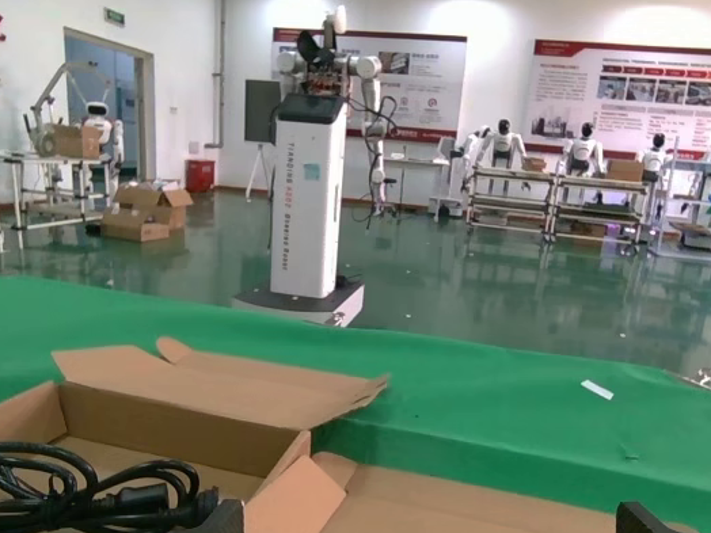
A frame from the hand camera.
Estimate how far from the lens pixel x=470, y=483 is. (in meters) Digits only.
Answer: 0.46
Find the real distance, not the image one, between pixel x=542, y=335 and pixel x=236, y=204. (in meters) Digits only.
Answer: 4.48
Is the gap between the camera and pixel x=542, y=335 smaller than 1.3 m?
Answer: no
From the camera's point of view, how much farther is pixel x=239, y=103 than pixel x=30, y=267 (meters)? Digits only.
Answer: 3.20
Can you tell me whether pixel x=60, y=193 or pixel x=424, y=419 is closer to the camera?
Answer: pixel x=424, y=419
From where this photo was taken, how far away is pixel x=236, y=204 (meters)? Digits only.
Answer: 6.60
